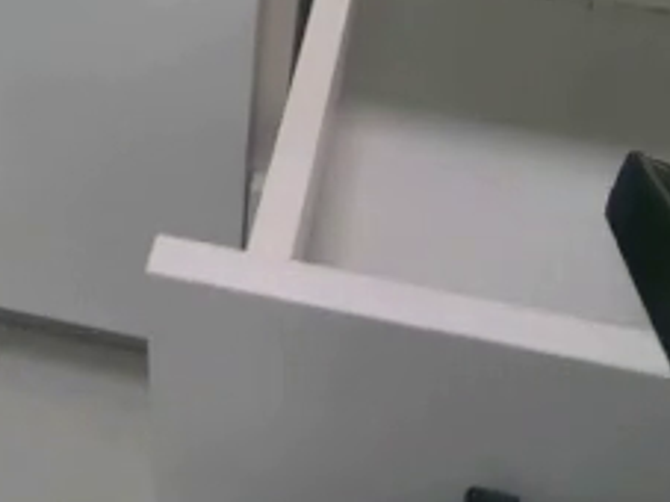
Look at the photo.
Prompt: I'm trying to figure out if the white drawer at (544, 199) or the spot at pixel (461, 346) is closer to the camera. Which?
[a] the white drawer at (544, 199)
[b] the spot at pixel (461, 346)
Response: [b]

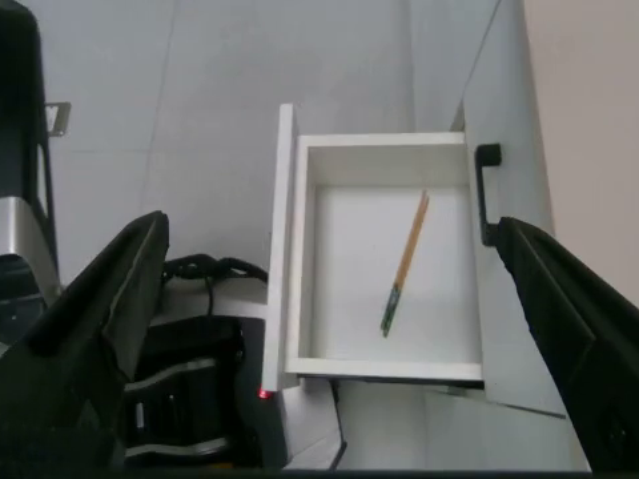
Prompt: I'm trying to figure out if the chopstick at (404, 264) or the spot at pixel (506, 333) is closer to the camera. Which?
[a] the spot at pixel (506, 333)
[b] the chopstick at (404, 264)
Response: [a]

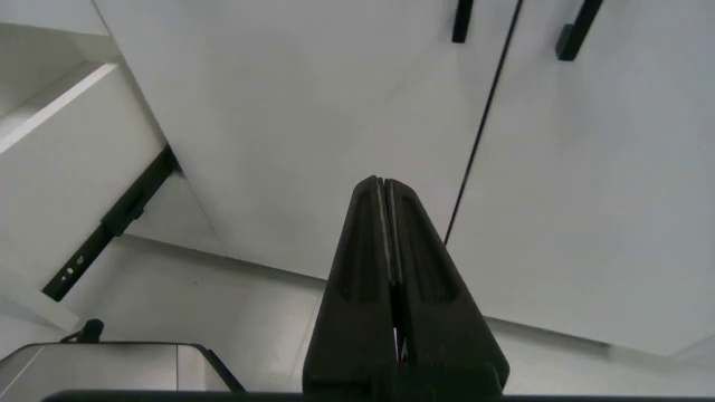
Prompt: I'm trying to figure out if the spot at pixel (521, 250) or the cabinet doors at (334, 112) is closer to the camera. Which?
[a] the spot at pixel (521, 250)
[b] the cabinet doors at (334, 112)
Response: [b]

